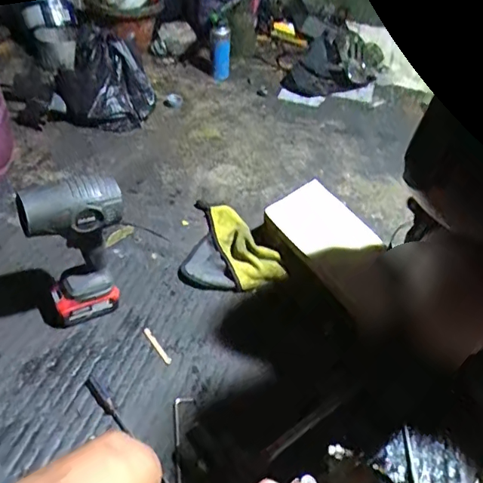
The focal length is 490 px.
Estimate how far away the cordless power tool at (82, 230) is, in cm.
85.1
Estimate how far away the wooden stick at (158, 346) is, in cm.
91.4
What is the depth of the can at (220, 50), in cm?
155.4
